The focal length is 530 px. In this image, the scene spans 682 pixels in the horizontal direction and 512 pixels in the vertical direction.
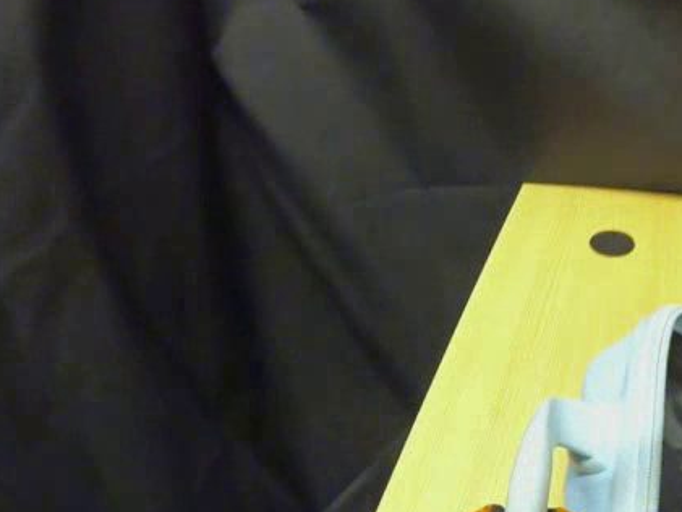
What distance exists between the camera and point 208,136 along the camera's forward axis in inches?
28.24

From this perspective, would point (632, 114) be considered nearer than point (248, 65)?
Yes

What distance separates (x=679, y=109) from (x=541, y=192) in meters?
0.253

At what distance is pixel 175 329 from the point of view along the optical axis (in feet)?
2.212

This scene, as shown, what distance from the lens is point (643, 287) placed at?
496 millimetres

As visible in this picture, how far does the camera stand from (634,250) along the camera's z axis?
55.6cm

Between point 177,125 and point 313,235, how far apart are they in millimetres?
282

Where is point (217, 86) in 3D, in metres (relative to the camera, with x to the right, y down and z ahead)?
(-0.199, -0.277, 0.721)

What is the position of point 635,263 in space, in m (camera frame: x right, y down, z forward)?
(0.341, 0.005, 0.535)

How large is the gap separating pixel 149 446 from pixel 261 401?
0.229 metres

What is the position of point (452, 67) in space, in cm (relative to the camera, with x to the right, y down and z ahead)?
(12.5, -27.7, 61.9)

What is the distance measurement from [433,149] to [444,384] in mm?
394

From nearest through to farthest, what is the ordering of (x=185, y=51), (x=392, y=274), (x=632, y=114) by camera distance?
(x=632, y=114)
(x=185, y=51)
(x=392, y=274)

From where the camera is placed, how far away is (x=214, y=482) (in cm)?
65.8

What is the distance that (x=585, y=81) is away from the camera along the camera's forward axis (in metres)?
0.548

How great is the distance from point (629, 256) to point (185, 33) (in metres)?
0.694

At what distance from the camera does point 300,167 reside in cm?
75.4

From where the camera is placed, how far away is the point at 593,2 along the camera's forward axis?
1.571 ft

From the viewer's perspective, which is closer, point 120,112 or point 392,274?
point 120,112

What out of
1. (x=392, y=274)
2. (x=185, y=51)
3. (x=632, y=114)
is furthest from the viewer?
(x=392, y=274)

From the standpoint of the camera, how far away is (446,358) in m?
0.493

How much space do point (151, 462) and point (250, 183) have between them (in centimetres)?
45.1

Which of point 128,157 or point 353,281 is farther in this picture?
point 353,281
